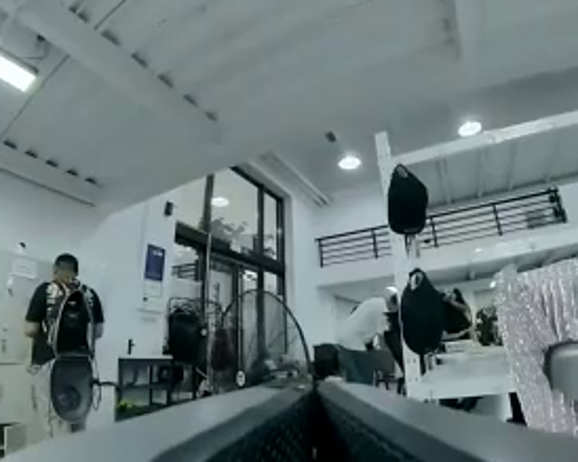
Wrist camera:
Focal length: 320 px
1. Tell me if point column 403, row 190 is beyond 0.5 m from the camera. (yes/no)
Yes.
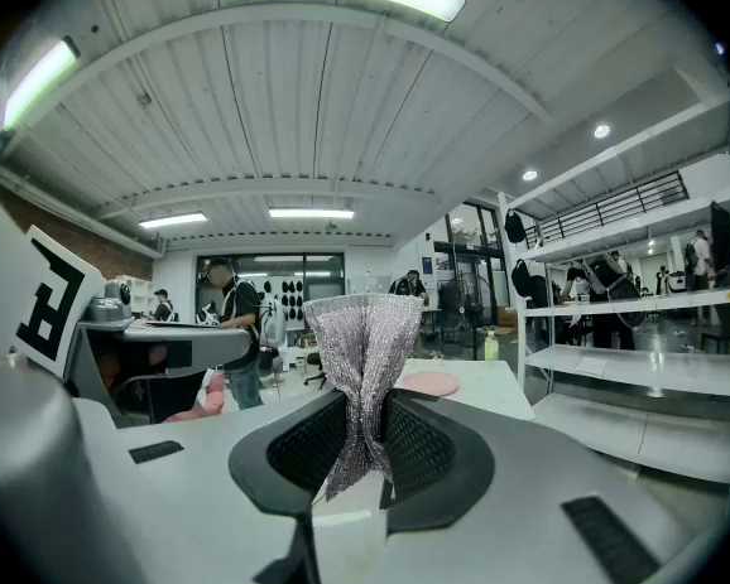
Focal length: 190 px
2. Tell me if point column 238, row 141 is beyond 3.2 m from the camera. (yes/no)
No.
